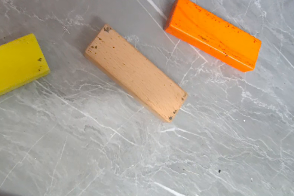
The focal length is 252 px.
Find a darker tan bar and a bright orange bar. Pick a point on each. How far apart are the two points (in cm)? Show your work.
Darker tan bar: at (136, 73), depth ≈ 20.5 cm
Bright orange bar: at (213, 34), depth ≈ 22.5 cm
Offset in the image plane ≈ 7.7 cm
Depth offset = 22.5 − 20.5 = 2.0 cm
Straight-line distance = √(offset in the image plane² + depth offset²) = √(7.7² + 2.0²) = 8.0 cm
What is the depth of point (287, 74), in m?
0.257
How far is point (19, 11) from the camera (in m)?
0.202
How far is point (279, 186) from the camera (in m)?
0.245
